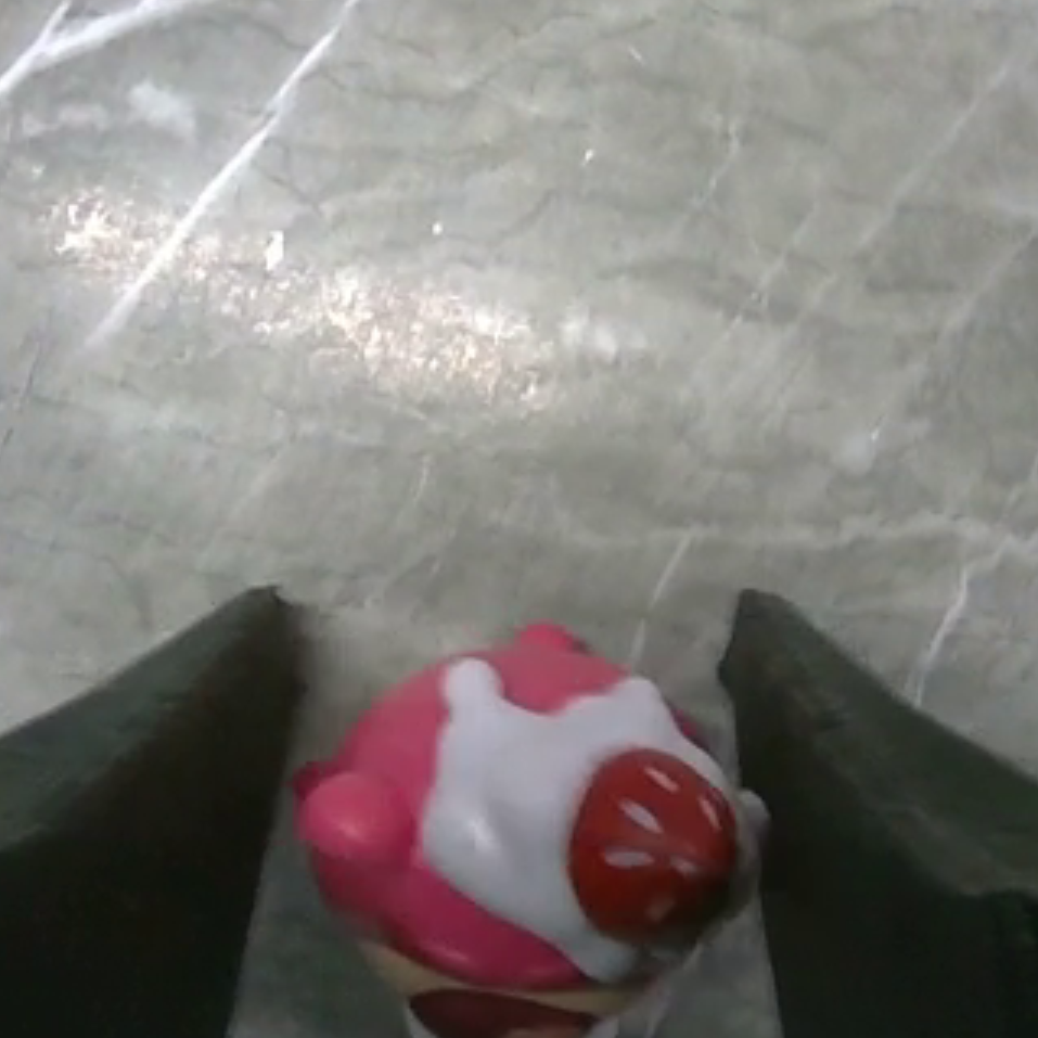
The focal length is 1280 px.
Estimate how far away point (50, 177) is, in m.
0.158
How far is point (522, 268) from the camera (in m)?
0.156
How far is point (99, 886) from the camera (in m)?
0.090
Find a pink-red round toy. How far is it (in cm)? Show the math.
Position in the image: (522, 860)
Opposite edges: (382, 975), (682, 715)
Size in pixels = sqrt((682 - 382)^2 + (975 - 715)^2) = 397 px
True size: about 3.7 cm
Depth = focal length * true size / size in pixels = 1280 * 3.7 / 397 = 11.9 cm
